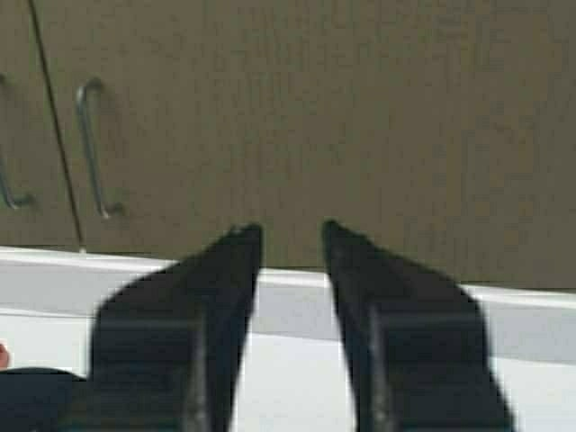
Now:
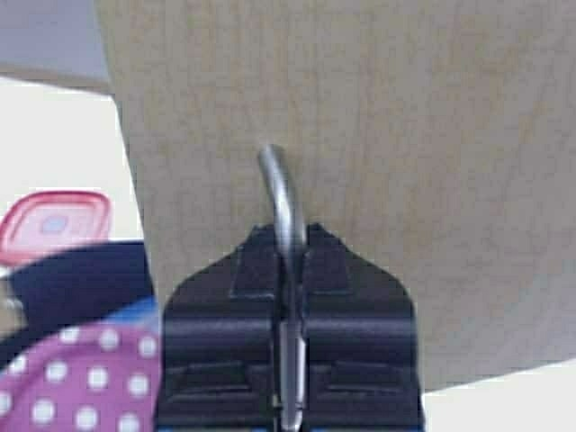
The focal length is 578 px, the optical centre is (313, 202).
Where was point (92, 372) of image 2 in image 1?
out of view
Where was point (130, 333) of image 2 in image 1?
out of view
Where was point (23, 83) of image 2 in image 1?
out of view
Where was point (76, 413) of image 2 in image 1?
out of view
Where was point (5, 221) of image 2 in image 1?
out of view
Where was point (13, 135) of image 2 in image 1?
out of view
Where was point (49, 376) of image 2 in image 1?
out of view
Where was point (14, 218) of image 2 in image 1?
out of view
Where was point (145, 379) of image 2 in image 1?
out of view
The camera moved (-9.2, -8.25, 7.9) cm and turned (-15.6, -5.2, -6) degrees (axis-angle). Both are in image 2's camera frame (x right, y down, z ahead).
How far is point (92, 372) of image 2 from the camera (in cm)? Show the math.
Same point in image 1: out of view, so can't triangulate
Estimated depth ≈ 50.8 cm
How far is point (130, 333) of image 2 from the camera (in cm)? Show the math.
Same point in image 1: out of view, so can't triangulate
Estimated depth ≈ 52.7 cm
